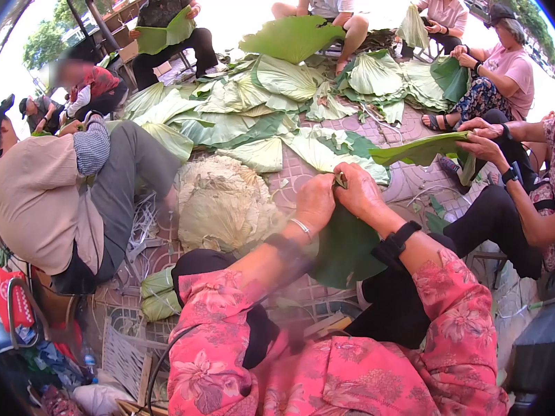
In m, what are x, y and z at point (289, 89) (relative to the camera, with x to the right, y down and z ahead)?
(0.059, -0.575, 0.927)

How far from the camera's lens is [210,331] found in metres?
0.225

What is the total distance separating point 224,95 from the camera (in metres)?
0.960

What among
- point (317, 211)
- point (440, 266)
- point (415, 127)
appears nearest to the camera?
point (440, 266)

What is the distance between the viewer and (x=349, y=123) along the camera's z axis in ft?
3.111

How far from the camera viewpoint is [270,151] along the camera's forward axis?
912 millimetres

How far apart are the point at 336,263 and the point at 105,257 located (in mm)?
603

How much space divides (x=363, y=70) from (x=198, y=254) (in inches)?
46.95

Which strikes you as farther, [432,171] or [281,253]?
[432,171]

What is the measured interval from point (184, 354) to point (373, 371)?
0.237 meters

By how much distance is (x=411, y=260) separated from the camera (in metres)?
0.274

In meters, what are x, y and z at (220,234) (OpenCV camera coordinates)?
(-0.206, 0.096, 0.748)

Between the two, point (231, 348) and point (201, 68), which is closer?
point (231, 348)

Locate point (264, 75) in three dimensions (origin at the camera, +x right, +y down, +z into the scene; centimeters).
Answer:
(-6.2, -65.6, 91.7)

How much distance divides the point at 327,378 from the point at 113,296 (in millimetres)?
1008

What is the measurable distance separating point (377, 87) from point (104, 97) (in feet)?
5.928

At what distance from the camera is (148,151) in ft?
1.923

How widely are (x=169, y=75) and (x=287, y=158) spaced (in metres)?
1.512

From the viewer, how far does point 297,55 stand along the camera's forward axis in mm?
987

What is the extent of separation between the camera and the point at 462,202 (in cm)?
68.1

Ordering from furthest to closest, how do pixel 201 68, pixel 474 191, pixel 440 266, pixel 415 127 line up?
1. pixel 201 68
2. pixel 415 127
3. pixel 474 191
4. pixel 440 266

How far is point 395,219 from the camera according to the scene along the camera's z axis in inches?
12.05

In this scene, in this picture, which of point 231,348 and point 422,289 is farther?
point 422,289
